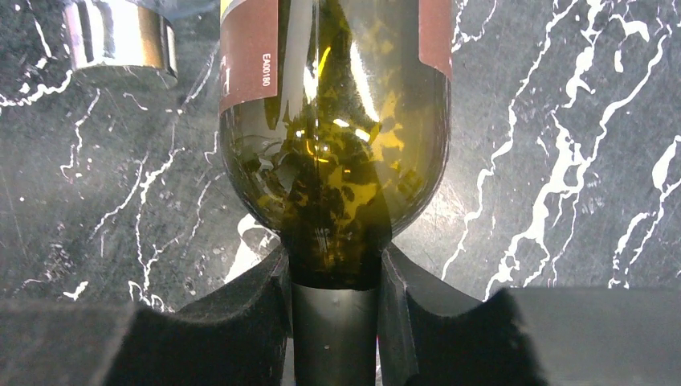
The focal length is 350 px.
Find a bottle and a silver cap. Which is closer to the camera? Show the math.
Bottle: pixel (336, 64), depth ≈ 9.1 cm
Silver cap: pixel (119, 35), depth ≈ 11.6 cm
Comparison: 9.1 < 11.6
Closer to the camera: bottle
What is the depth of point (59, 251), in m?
0.173
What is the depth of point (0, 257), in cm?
17.1
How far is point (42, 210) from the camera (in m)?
0.172
